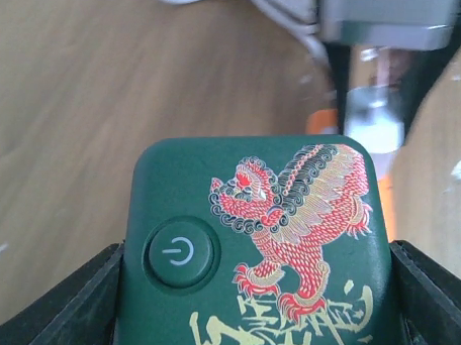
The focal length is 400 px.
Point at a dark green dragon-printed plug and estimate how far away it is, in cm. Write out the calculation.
Position in the image: (260, 244)
Endpoints: (123, 250), (387, 250)
Size in the image = 387 - 123 = 264 px
Actual size: about 5.4 cm
Distance from the camera = focal length * actual size / size in the image = 400 * 5.4 / 264 = 8.2 cm
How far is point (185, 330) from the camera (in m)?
0.072
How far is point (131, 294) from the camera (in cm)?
7.6
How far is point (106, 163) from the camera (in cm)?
29.5
